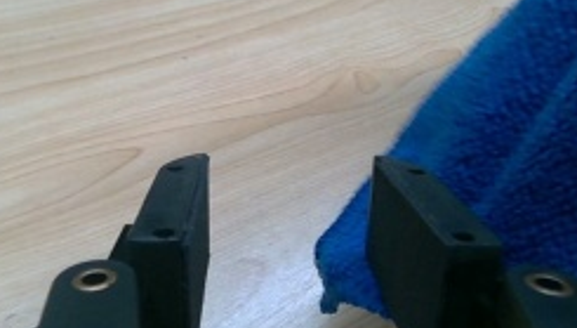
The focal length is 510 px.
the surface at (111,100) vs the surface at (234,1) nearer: surface at (111,100)
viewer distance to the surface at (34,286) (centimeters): 15
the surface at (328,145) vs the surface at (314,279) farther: surface at (328,145)
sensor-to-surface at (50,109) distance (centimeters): 20
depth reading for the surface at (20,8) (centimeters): 23
